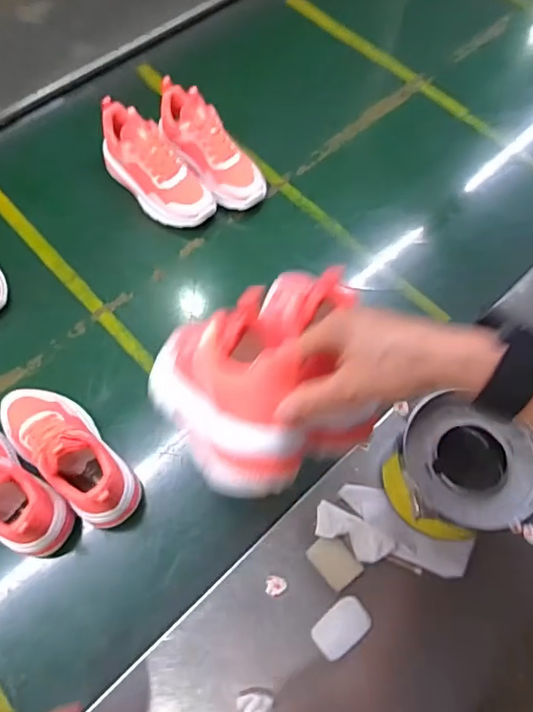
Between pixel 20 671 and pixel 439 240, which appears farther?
pixel 439 240

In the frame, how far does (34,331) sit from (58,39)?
1.913 ft

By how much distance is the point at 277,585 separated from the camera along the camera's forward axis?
0.560 m

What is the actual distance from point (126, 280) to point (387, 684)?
25.28 inches

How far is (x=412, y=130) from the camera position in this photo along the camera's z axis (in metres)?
0.887

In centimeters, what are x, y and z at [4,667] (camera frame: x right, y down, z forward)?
(-27.4, 32.4, 54.5)

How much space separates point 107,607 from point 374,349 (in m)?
0.453

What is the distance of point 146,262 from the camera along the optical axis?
2.544 feet

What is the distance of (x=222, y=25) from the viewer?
3.085 ft

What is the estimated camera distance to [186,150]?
78.1 cm

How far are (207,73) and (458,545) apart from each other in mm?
877

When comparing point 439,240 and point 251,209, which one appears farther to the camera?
point 439,240

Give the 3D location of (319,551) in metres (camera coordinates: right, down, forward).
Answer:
(0.058, 0.214, 0.573)

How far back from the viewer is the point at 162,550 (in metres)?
0.607

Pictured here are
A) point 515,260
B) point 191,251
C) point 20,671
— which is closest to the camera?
point 20,671

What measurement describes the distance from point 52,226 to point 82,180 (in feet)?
0.297

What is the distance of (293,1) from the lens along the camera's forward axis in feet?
3.332

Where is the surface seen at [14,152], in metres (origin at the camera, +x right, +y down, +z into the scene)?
(-0.394, -0.319, 0.819)

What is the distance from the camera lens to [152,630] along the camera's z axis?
21.76 inches

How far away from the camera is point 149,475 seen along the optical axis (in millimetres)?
648

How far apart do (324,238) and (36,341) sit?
43.0 cm

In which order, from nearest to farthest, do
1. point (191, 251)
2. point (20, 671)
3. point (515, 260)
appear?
point (20, 671) → point (191, 251) → point (515, 260)
